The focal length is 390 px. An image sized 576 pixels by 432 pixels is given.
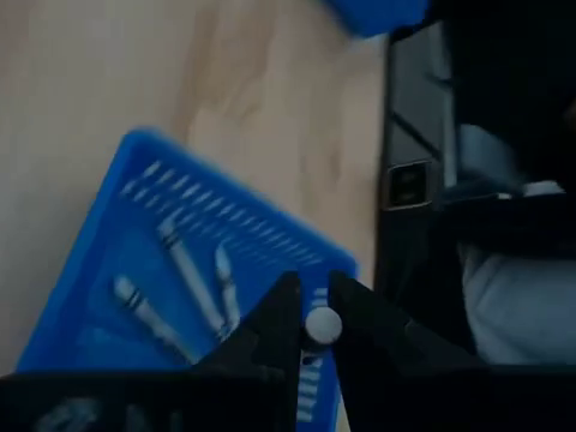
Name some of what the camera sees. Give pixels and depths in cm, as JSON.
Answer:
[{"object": "silver-grey crayon", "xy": [323, 324], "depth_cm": 8.2}]

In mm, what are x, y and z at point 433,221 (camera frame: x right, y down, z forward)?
(127, 5, 342)

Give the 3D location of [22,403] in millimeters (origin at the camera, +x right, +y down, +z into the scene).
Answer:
(-24, 17, 33)

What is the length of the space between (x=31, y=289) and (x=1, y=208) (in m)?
0.04

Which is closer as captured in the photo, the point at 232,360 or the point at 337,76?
the point at 232,360

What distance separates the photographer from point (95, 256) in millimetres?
184

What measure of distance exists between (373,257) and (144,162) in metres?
0.24

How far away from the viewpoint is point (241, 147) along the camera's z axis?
263 mm

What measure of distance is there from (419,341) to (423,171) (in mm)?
300

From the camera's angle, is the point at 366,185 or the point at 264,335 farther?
the point at 366,185

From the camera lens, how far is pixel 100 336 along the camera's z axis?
0.18 m

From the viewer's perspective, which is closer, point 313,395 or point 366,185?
point 313,395

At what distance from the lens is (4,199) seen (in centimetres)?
16.5

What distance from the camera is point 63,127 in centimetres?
18.6

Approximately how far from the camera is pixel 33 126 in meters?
0.18

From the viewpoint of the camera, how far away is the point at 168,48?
0.23 m

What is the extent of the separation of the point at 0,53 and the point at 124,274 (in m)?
0.12

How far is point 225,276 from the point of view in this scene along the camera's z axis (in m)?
0.23
